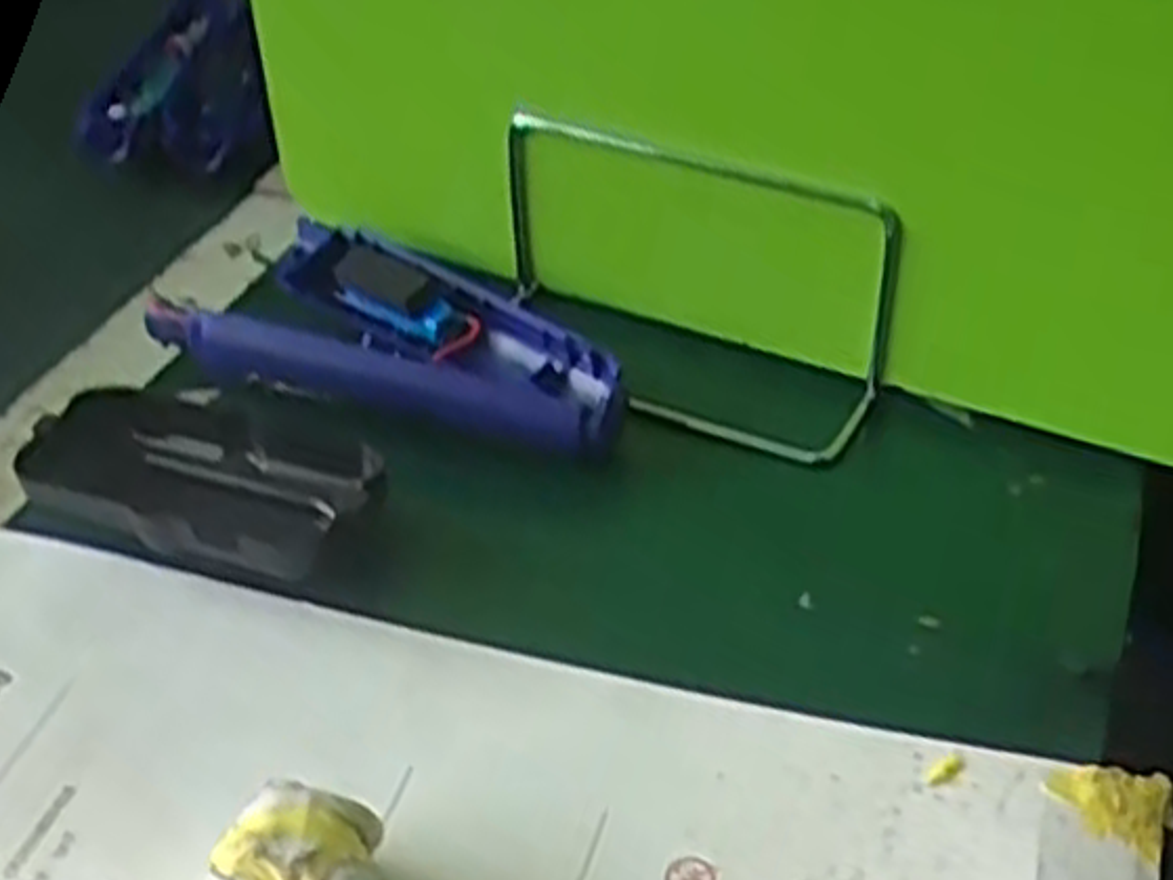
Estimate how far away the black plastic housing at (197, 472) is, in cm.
45.5
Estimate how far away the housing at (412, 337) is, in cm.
51.5
